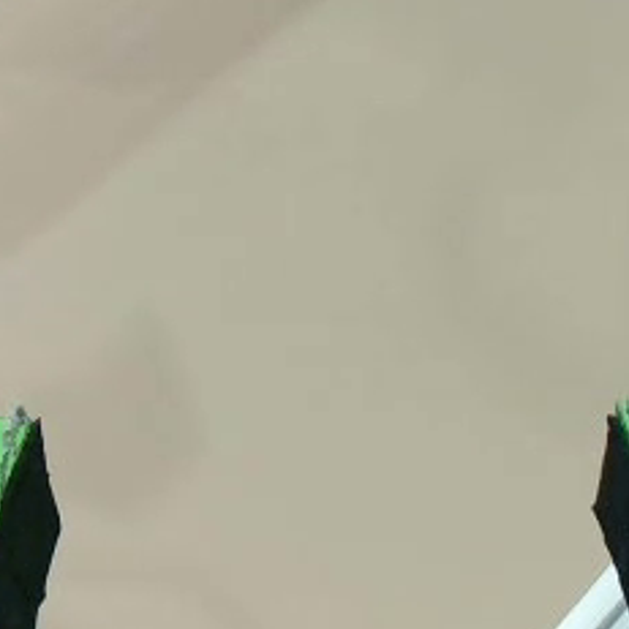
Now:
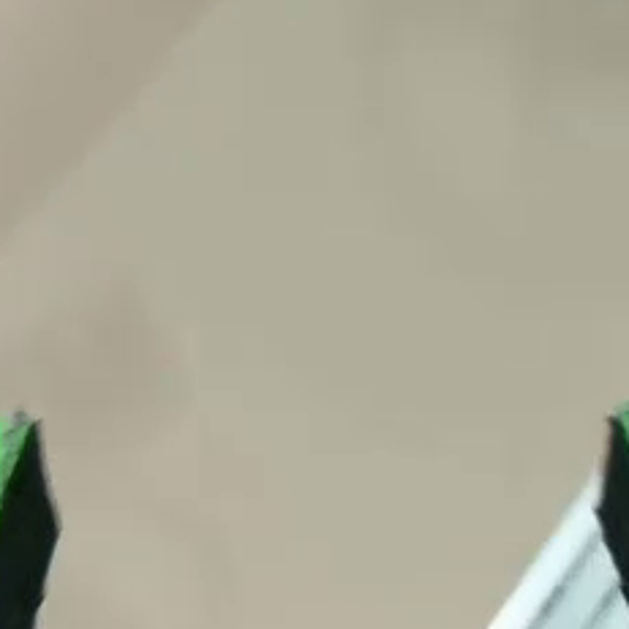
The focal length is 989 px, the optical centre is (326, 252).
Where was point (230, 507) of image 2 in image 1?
[399, 375]
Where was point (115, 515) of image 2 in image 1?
[283, 369]
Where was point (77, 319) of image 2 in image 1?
[268, 173]
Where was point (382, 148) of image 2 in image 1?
[567, 64]
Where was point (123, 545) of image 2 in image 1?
[287, 400]
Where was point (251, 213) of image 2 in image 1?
[444, 102]
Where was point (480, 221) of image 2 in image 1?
out of view
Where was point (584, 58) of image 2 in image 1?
out of view
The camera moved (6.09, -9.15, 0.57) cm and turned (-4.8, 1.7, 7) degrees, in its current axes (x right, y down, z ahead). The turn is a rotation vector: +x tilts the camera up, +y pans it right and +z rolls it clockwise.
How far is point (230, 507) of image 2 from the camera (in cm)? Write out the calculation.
Same point in image 1: (399, 375)
Lens distortion: too large to triangulate
Depth: about 39.4 cm
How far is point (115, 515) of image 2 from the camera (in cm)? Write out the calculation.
Same point in image 1: (283, 369)
Lens distortion: too large to triangulate
Depth: about 38.7 cm
